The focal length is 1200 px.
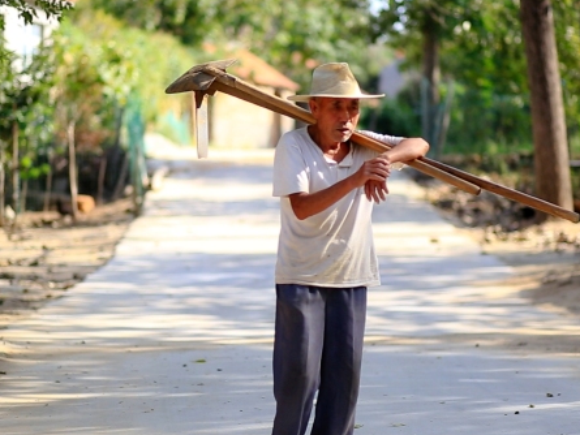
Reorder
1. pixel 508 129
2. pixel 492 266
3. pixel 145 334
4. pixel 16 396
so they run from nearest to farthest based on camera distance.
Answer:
pixel 16 396
pixel 145 334
pixel 492 266
pixel 508 129

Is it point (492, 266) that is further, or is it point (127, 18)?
point (127, 18)

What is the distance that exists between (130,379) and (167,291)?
4.66 m

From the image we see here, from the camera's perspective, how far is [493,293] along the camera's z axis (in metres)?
12.3

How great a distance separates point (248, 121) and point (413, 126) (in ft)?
47.5

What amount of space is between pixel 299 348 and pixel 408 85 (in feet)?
137

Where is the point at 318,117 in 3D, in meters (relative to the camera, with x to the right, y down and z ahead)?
(0.12, -0.41, 4.92)

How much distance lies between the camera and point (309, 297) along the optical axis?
4858mm

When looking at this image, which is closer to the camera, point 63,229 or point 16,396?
point 16,396

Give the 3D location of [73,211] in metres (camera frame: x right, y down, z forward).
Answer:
(-3.77, -0.10, 20.80)

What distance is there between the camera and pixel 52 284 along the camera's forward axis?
42.9 ft

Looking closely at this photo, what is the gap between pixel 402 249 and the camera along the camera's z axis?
52.4 feet

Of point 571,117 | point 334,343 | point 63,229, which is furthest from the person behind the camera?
point 571,117

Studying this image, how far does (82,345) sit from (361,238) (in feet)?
16.2

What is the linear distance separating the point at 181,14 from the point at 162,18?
1.17m

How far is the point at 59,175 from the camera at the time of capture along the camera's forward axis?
22.7 m

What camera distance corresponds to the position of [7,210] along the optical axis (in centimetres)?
2042

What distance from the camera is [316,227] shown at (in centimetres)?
486

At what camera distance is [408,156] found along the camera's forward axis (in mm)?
4894

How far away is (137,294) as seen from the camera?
12.3 meters

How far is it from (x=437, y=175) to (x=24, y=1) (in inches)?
148

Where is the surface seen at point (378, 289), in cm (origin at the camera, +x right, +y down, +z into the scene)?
(93, 76, 1258)

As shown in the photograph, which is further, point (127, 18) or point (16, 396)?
point (127, 18)
